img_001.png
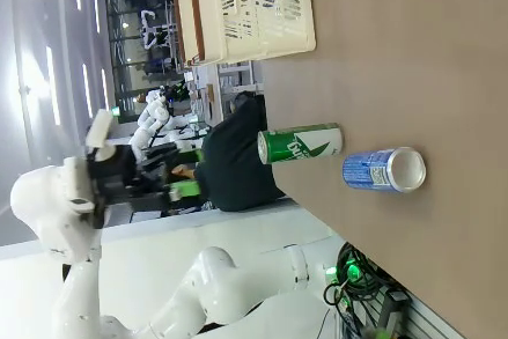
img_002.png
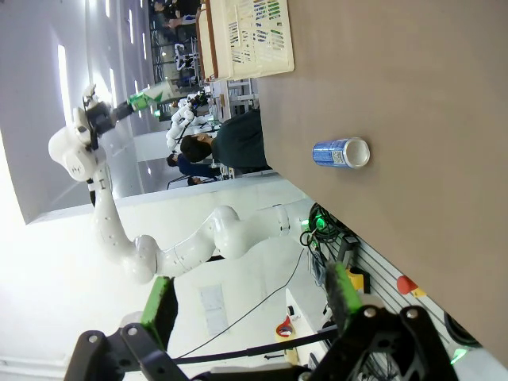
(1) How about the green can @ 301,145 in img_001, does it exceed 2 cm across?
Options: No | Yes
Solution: Yes
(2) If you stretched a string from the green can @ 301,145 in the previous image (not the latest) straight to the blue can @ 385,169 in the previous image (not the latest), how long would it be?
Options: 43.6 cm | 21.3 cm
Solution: 21.3 cm
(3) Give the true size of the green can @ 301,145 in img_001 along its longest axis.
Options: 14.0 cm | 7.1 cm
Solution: 14.0 cm
